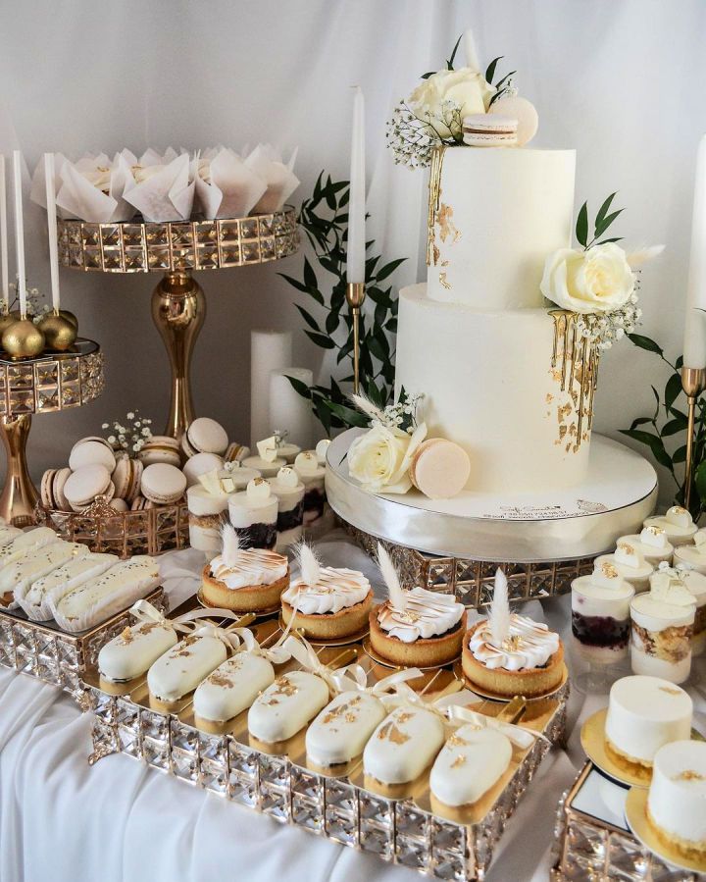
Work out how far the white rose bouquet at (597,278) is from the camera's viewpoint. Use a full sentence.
The camera is separated from the white rose bouquet at (597,278) by 1.46 meters.

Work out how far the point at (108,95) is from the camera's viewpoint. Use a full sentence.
The camera is separated from the point at (108,95) by 1.91 meters.

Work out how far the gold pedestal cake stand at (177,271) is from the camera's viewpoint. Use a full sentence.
The camera is separated from the gold pedestal cake stand at (177,271) by 1.80 meters.

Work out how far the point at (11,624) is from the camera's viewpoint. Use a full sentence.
The camera is separated from the point at (11,624) by 1.46 meters.

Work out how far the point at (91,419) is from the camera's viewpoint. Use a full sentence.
The camera is separated from the point at (91,419) by 2.01 meters.

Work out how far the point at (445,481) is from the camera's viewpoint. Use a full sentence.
The camera is separated from the point at (445,481) by 1.51 meters.

